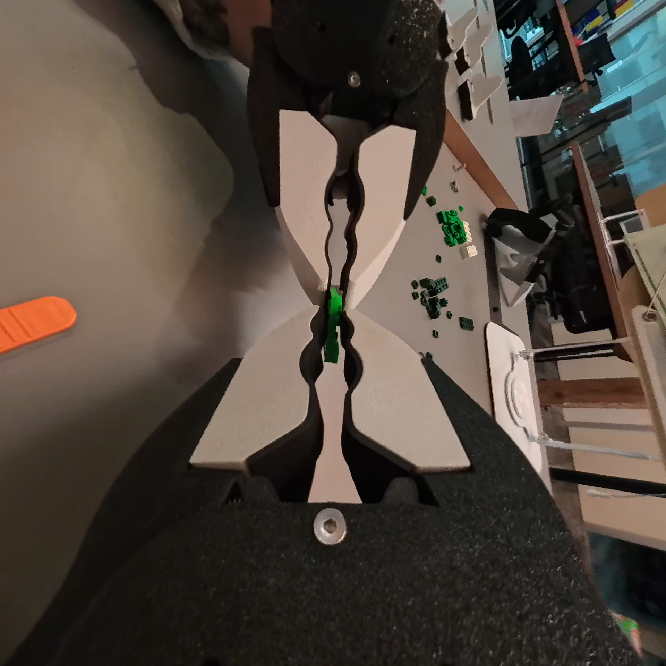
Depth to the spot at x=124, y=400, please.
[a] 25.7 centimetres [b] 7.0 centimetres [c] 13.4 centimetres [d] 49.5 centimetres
[c]
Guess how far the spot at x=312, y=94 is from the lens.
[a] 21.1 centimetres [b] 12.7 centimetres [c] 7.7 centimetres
[b]
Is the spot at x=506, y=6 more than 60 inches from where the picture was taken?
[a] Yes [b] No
[a]
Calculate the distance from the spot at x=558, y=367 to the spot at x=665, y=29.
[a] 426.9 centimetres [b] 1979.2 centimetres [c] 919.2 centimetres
[a]
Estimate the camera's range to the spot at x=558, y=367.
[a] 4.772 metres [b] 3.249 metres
[b]
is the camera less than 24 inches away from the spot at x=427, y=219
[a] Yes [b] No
[a]
